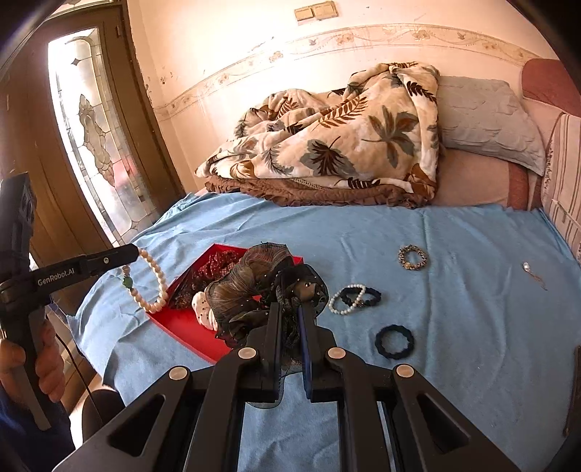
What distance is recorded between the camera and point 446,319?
25.8cm

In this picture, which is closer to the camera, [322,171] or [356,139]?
[356,139]

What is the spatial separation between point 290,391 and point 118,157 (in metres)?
1.301

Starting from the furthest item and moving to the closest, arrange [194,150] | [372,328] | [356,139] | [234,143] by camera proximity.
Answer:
[194,150] > [234,143] > [356,139] > [372,328]

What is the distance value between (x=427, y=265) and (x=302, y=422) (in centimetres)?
32.7

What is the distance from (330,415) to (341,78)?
0.961 m

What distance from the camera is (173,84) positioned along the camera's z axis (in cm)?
90.5

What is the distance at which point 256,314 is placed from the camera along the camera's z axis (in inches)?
4.98

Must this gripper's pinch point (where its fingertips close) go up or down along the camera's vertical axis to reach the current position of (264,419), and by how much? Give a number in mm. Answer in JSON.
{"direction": "down", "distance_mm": 169}

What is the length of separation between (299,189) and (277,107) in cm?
41.2

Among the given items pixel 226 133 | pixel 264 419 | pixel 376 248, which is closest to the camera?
pixel 264 419

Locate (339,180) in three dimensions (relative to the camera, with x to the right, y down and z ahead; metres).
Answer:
(0.141, -0.187, 0.562)

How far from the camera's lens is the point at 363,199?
57.0 centimetres

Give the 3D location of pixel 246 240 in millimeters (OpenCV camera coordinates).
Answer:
(-101, -28, 557)

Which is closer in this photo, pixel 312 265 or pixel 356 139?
pixel 312 265

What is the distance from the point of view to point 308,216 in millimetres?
585

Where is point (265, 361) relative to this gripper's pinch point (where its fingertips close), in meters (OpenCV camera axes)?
(-0.009, 0.006, -0.052)

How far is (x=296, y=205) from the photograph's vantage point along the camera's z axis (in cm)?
66.3

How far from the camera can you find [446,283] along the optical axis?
30.6 cm

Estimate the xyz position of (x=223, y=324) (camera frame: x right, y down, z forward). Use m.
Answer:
(-0.041, 0.048, 0.135)

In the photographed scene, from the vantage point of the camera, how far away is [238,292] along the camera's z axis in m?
0.142

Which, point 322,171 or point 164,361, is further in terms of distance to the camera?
point 322,171

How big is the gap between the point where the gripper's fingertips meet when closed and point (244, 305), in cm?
3.0

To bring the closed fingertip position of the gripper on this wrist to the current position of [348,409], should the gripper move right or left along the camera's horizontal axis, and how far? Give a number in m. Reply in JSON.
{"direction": "right", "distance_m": 0.017}

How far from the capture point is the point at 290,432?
19.6cm

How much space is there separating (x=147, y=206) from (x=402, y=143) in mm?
1272

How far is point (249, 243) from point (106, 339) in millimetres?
436
